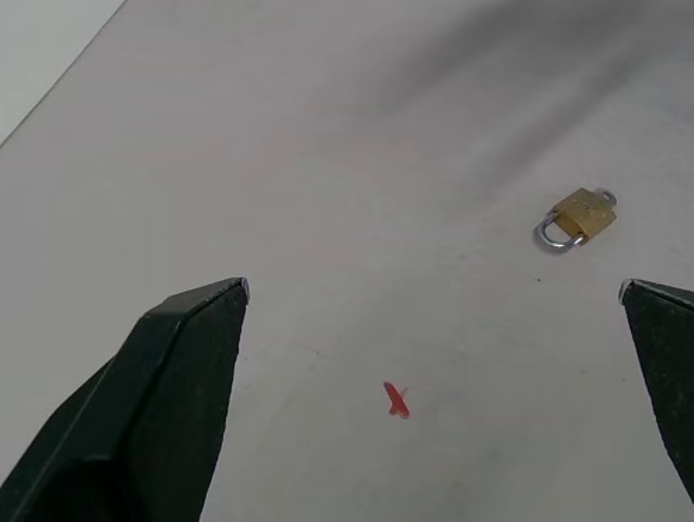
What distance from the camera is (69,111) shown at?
0.912 feet

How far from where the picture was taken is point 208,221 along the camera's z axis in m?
0.241

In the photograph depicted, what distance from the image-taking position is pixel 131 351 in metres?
0.072

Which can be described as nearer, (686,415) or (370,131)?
(686,415)

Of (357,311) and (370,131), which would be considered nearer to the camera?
(357,311)

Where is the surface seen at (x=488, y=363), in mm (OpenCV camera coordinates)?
(54, 39, 210)

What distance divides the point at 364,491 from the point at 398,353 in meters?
0.052

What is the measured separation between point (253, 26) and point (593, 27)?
0.208m

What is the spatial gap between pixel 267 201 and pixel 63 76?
136 mm

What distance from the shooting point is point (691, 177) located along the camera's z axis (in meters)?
0.269

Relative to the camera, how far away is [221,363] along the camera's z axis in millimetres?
90

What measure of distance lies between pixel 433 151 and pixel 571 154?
72 millimetres

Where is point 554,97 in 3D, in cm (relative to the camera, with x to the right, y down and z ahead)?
(11.5, -9.1, 30.1)

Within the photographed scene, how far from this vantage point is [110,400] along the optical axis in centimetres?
6.5

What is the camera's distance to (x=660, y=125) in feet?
0.951

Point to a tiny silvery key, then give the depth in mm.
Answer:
(607,199), 257 mm

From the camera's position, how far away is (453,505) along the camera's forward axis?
18.0cm

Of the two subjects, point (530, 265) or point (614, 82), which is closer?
point (530, 265)
